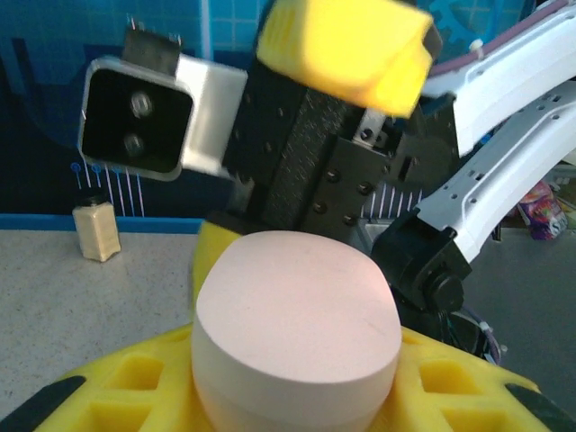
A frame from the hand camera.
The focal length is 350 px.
Q1. Camera-to-spot at pixel (131, 71) range? No need to be exact. Answer in a sentence.
A1. The camera depth at the spot at pixel (131, 71) is 140 mm.

Q2. What's the range from the camera to the spot at pixel (490, 59)? No need to be exact. Answer in a sentence.
A2. The camera depth at the spot at pixel (490, 59) is 269 mm.

Q3. What's the camera depth reading for the spot at pixel (463, 248)? No need to be exact. Answer in a sentence.
A3. In this image, the depth of the spot at pixel (463, 248) is roughly 326 mm.

Q4. Distance between the spot at pixel (490, 59) and the spot at pixel (202, 87) please
No need to be exact. Answer in a sentence.
A4. The actual distance between the spot at pixel (490, 59) and the spot at pixel (202, 87) is close to 238 mm.

Q5. camera distance: the spot at pixel (76, 283) less than the spot at pixel (202, 87)? (yes/no)
A5. No.

Q6. Can you tell how far the spot at pixel (175, 22) is from the camera? No need to be exact. Answer in a sentence.
A6. The camera depth at the spot at pixel (175, 22) is 536 mm.

